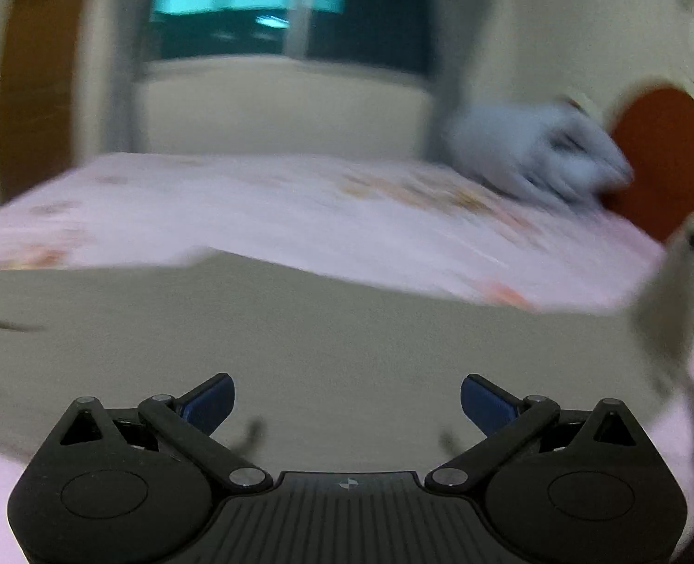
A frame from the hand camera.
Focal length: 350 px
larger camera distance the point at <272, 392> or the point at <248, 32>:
point at <248, 32>
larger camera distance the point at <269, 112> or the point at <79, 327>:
point at <269, 112>
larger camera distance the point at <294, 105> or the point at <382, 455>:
point at <294, 105>
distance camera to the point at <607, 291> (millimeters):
447
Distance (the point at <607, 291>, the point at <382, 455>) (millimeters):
492
